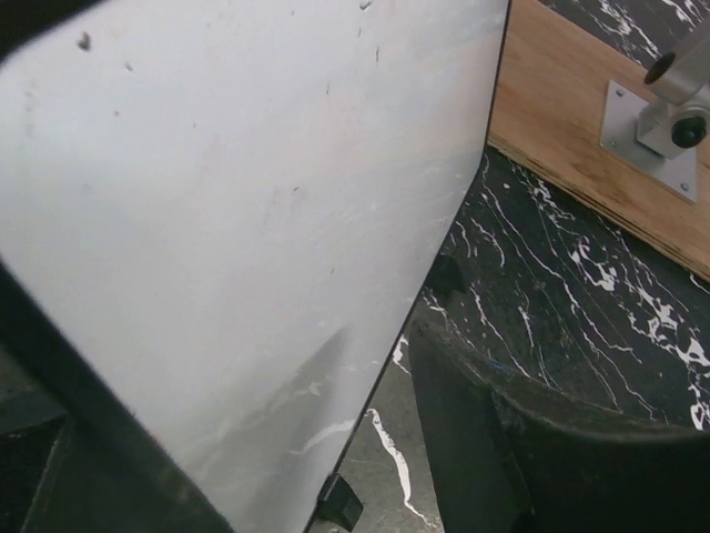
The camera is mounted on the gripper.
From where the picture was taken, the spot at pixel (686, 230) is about 42.2 centimetres away.
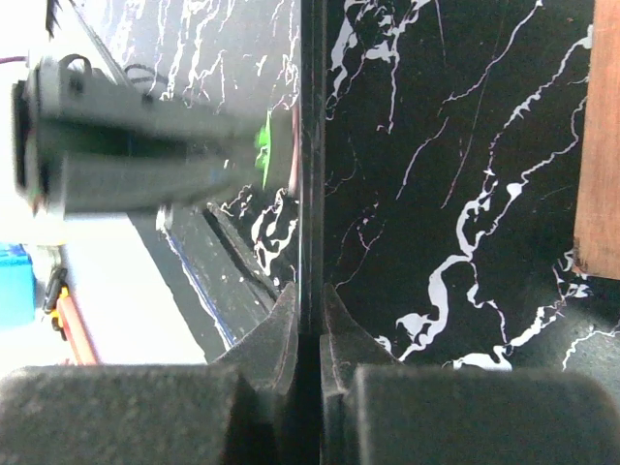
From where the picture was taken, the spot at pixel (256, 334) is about 9.7 centimetres away.
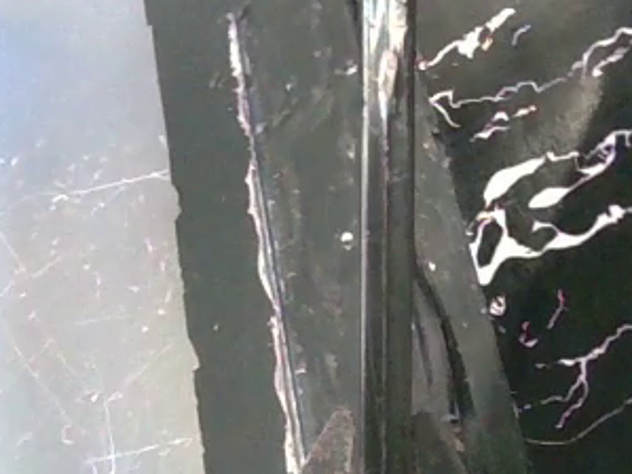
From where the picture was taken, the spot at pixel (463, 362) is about 33.0 centimetres away.
